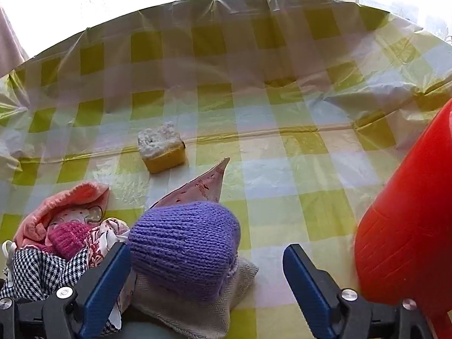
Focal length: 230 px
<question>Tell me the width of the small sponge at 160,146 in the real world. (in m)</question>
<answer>About 0.052 metres, judging by the image.</answer>
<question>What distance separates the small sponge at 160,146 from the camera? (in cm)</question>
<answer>About 27.3 centimetres from the camera.</answer>
